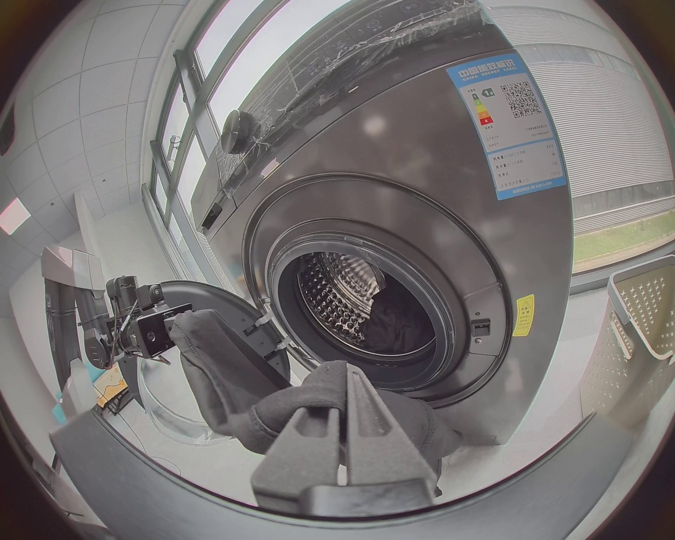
1. From where the camera stands, is the spot at pixel <429, 187> or the spot at pixel <214, 244> closer?
the spot at pixel <429, 187>
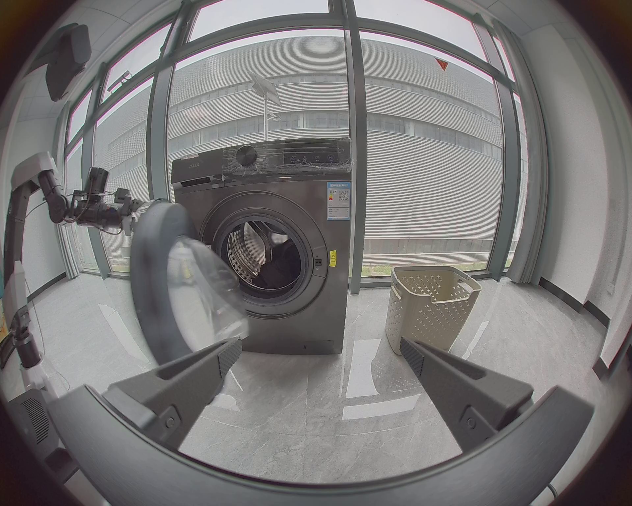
2. From where the camera stands, is the basket at <428, 300> or the spot at pixel <364, 208> closer?
the basket at <428, 300>
